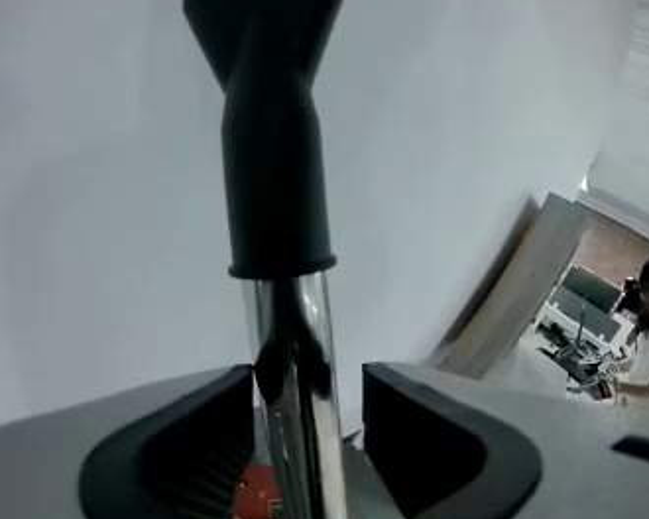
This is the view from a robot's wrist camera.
Q1. Give me the range from the camera to the nozzle at <258, 24>. Measure in inches. No need to be exact. Return JSON.
A1. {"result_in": 3}

Q2. In this picture, how far from the camera is pixel <474, 276> (inches)? No need to be exact. Return JSON.
A2. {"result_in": 32}

Q3. From this vantage point, how far off is pixel <474, 26> (inches)? No need to be exact. Return JSON.
A3. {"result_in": 12}

Q4. how far away is pixel <144, 38> from the camera in this shot
Measure in inches. No need to be exact. Return JSON.
A4. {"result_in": 6}

